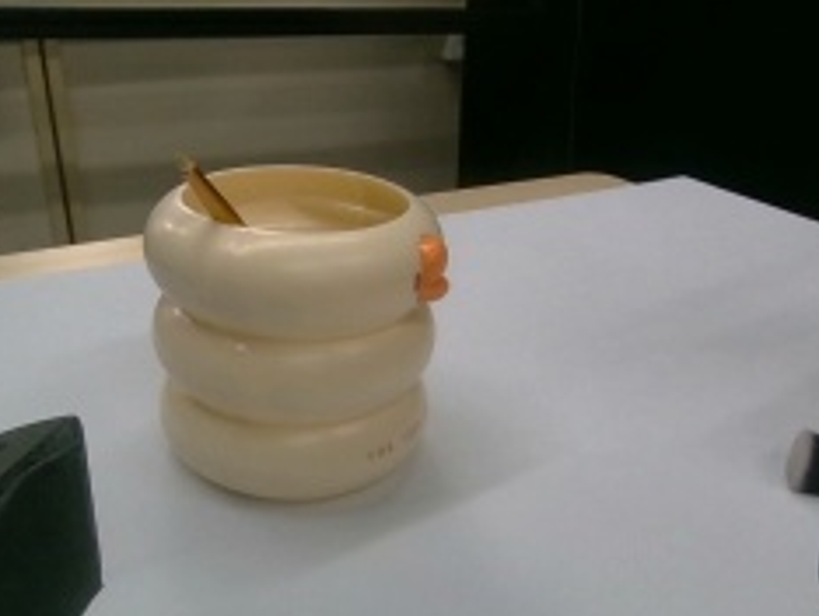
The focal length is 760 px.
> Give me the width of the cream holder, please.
approx. 3.7 in
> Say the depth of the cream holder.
approx. 9.1 in
